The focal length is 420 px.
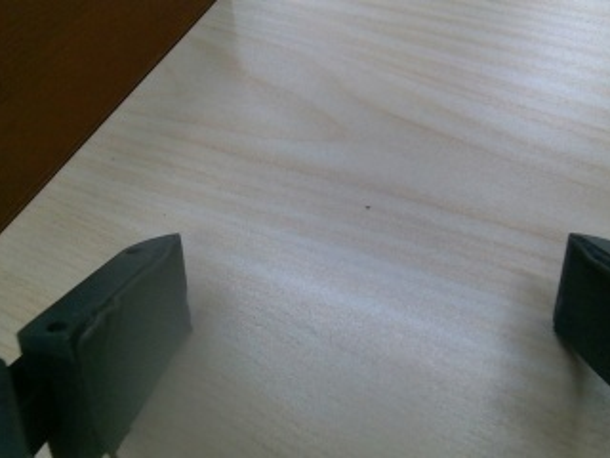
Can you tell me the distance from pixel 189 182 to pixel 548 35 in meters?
0.135

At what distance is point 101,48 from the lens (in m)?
0.129

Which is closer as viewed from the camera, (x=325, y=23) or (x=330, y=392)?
(x=330, y=392)

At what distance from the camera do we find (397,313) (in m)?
0.100

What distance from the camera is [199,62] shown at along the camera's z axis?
0.146 m

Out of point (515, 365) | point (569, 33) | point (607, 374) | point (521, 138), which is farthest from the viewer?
point (569, 33)

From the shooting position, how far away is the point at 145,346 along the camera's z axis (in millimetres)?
72

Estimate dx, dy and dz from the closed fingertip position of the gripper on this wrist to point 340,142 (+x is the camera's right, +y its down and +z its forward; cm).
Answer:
(-0.6, -3.3, 1.4)

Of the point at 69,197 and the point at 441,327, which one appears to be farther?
the point at 69,197

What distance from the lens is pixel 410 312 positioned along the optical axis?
0.327ft

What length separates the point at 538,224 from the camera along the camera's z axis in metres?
0.108

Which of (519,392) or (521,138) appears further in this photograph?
(521,138)

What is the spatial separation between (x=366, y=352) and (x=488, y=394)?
0.029 meters

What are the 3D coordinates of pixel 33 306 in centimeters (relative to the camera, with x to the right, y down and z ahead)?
(-6.7, 1.9, 10.8)

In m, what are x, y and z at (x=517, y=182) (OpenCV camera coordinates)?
(0.061, -0.013, 0.115)

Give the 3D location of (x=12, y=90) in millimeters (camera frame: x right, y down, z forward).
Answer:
(-75, -36, 112)

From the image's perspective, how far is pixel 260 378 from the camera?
0.095 m

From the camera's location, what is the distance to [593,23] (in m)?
0.144

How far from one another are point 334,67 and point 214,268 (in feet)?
0.261

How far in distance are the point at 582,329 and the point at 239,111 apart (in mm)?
110

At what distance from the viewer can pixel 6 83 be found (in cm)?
11.0

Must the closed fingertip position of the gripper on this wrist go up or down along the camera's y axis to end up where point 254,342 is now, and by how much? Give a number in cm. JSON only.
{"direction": "down", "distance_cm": 2.0}

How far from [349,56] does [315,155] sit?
0.044 metres

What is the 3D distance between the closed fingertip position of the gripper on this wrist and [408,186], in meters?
0.023

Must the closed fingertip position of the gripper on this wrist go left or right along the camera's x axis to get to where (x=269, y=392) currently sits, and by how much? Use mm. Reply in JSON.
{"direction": "left", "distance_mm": 25}

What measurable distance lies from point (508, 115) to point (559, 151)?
0.063 ft

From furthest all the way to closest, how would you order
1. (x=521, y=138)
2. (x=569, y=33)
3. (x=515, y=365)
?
(x=569, y=33)
(x=521, y=138)
(x=515, y=365)
